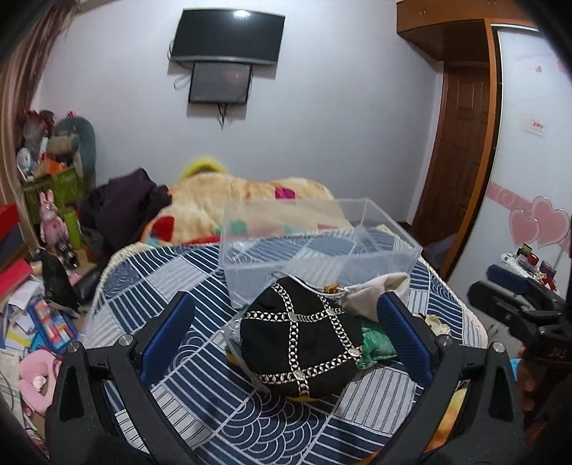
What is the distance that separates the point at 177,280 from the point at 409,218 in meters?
2.546

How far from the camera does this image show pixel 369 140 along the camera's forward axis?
1.695 m

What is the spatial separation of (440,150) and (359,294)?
2.327 m

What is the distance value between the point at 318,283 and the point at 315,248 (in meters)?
0.126

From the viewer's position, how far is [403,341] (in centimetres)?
7.9

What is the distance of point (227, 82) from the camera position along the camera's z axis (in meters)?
1.145

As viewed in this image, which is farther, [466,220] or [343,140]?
[343,140]

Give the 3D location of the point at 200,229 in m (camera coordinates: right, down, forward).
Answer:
(-0.257, -0.006, 0.621)

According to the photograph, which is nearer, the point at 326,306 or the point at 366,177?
the point at 326,306

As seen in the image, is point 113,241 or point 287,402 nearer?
point 287,402

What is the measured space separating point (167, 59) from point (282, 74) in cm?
82.9

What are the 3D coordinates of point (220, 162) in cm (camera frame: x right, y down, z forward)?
(-46.9, -49.1, 146.5)

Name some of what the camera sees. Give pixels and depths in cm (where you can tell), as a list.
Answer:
- clear plastic box (318, 247)
- beige cloth (372, 290): 18.5 cm
- blue patterned bedspread (200, 404): 14.1 cm
- TV (229, 36)
- beige blanket (243, 197)
- wooden door (461, 143): 145.6 cm

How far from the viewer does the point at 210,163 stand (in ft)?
4.678

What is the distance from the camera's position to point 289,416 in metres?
0.142

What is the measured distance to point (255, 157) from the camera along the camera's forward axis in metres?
1.522

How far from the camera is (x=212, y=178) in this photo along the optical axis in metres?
0.807

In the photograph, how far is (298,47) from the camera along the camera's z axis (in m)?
1.175
